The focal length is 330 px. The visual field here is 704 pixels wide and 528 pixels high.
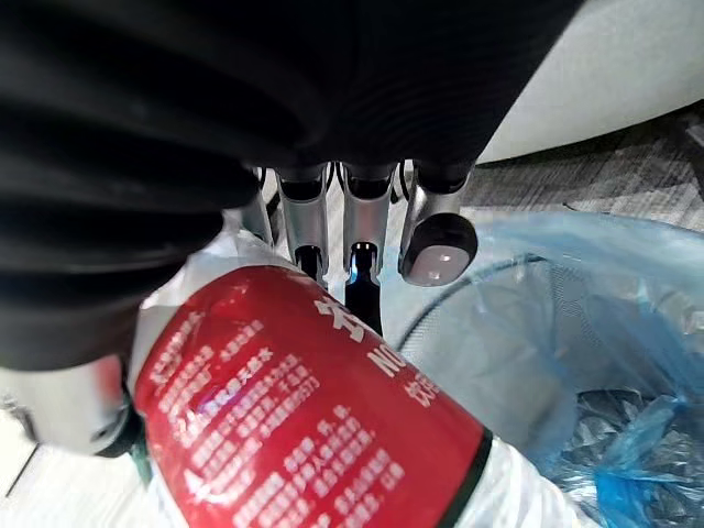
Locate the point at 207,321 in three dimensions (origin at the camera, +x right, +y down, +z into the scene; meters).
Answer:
(-0.030, 0.010, 0.075)

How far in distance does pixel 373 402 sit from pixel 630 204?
0.476 meters

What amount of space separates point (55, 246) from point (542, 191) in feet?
1.828

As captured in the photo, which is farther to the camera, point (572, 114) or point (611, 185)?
point (611, 185)

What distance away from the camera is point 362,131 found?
2.56 inches

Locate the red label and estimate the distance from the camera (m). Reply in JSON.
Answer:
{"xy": [298, 418], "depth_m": 0.063}

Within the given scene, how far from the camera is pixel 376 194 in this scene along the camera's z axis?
0.118 meters

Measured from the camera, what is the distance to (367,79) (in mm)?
50

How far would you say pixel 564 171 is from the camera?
46.9cm

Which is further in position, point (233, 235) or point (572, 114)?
point (572, 114)

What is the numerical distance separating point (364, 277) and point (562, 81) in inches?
10.77

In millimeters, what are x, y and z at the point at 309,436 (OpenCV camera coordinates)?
(-6, 30, 62)

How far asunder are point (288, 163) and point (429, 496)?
0.227 ft

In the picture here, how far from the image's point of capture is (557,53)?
0.810 ft

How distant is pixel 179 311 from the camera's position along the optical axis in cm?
7.6

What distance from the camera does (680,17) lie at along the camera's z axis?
0.692ft

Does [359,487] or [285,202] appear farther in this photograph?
[285,202]

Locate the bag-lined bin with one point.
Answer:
(583, 364)

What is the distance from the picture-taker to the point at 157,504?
6.9 centimetres
